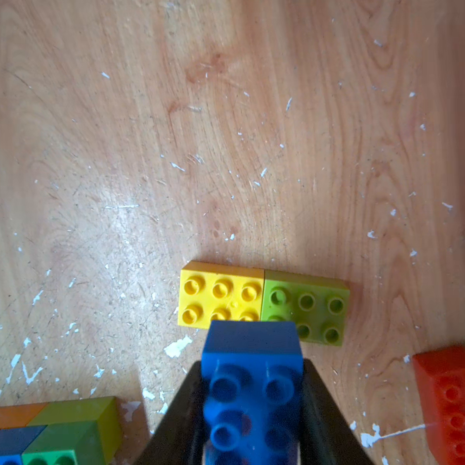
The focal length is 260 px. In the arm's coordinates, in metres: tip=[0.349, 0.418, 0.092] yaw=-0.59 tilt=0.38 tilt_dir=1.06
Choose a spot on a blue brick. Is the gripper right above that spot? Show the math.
Blue brick: pixel (251, 402)
Going straight down, the gripper lands at: (255, 376)
Offset right in the image ≈ 0.000 m
Offset up in the image ≈ 0.006 m (measured in the arm's xy plane; from this camera angle, the point appears below the landing spot)
Image right, in the arm's axes = (cos(yaw), sin(yaw)) = (cos(-0.59), sin(-0.59)) = (0.831, -0.556)
Image up, in the arm's axes = (-sin(yaw), cos(yaw)) = (0.556, 0.831)
Move = offset right × image right + offset up × image up = 0.000 × (0.831, -0.556) + 0.006 × (0.556, 0.831) = (0.003, 0.005) m
New position = tip + move = (0.349, 0.418) + (0.003, 0.005) = (0.352, 0.423) m
Distance to move = √(0.003² + 0.005²) = 0.006 m
Lined up (within 0.02 m)? 0.006 < 0.02, so yes
